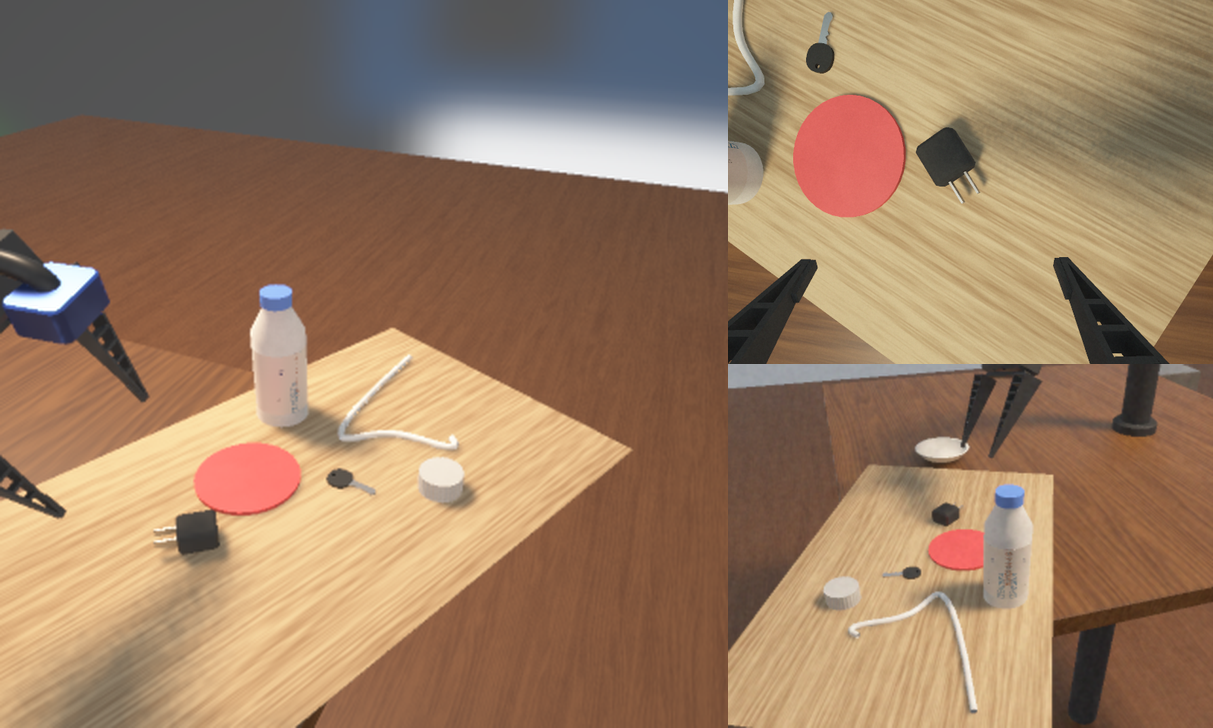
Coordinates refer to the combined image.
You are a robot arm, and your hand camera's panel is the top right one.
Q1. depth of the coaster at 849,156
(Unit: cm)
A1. Around 24.9 cm

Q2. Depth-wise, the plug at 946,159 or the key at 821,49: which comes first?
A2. The plug

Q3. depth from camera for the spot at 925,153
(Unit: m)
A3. Around 0.218 m

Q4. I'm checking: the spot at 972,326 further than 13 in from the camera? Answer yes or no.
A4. No

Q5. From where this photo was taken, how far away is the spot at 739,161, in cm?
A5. Around 25.0 cm

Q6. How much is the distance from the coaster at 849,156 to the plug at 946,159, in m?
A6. Around 0.085 m

